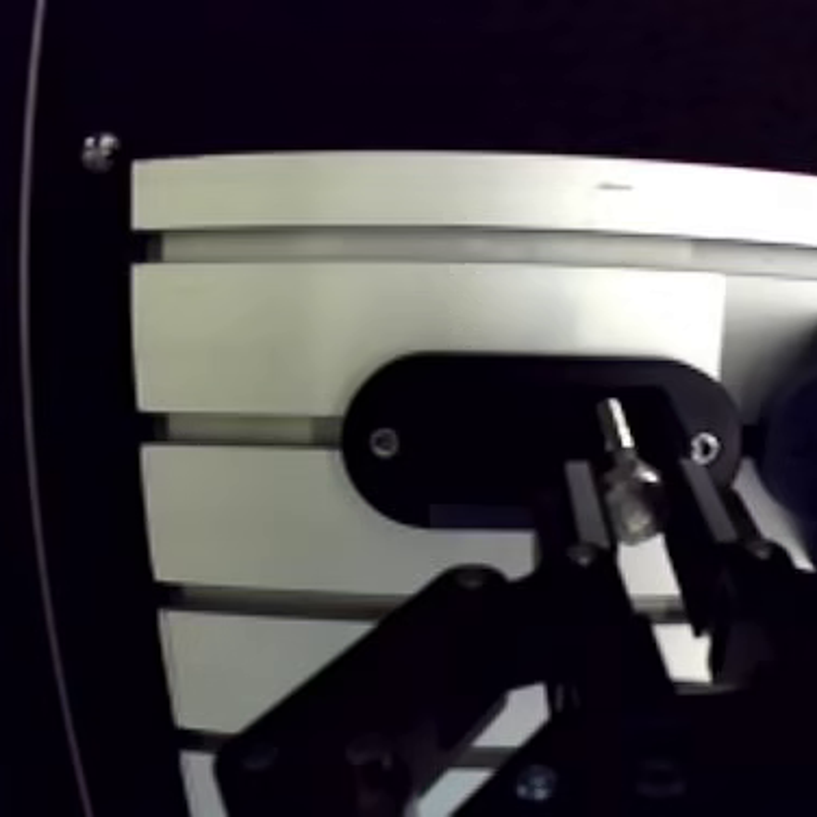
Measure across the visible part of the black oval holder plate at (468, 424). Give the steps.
Real size ≈ 10.2 cm
Edge pixels: (342, 441), (739, 441)
Size in pixels = 739 − 342 = 397 px
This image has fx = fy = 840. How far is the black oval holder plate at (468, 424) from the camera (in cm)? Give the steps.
Distance = focal length × real size / size in pixels = 840 × 10.2 / 397 = 21.6 cm
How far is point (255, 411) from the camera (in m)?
0.218
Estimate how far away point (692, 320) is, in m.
0.216
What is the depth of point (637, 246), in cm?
21.8
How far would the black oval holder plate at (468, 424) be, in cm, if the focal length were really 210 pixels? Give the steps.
Distance = focal length × real size / size in pixels = 210 × 10.2 / 397 = 5.4 cm
